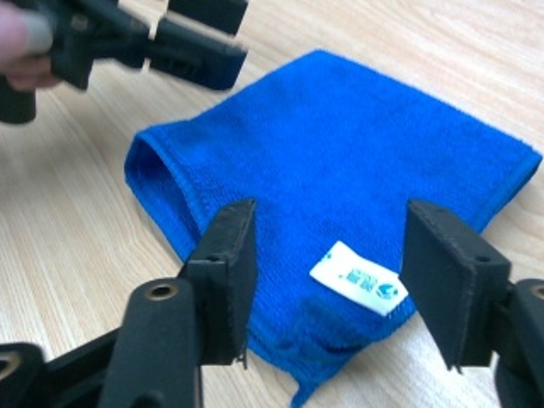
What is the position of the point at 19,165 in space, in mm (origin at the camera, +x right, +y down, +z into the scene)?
(-166, -25, 256)

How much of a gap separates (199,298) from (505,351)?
0.057 meters

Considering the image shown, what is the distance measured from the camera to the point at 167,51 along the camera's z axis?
162mm

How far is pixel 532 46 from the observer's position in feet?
0.721

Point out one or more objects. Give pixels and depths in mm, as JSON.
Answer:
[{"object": "white label", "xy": [359, 289], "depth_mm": 137}]

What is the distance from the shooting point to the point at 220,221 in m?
0.089

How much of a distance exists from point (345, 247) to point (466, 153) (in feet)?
0.224

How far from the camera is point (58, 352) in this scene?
0.170 meters

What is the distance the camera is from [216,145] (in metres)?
0.196

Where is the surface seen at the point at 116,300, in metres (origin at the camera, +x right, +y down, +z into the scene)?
(-0.073, 0.045, 0.179)

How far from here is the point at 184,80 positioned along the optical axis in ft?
0.570

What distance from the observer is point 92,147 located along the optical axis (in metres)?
0.251

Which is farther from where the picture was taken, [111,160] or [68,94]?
[68,94]

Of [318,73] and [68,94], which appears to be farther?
[68,94]

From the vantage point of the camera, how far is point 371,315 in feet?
0.422

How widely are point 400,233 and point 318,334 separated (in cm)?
5.6

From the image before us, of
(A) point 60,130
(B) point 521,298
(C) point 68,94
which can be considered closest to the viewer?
(B) point 521,298

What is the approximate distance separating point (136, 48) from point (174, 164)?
0.168 ft
